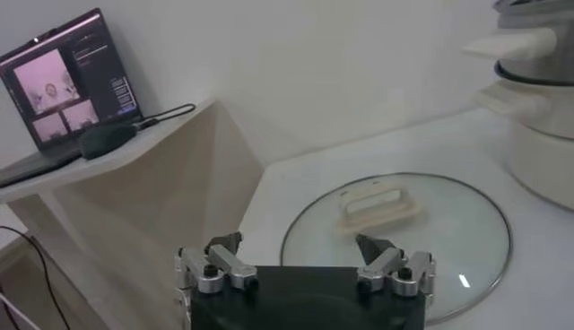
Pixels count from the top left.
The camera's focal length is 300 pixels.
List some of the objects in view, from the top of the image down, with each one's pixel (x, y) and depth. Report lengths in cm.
- black laptop: [70, 79], 68.9 cm
- black computer mouse: [100, 141], 44.7 cm
- glass pot lid: [469, 238], 33.3 cm

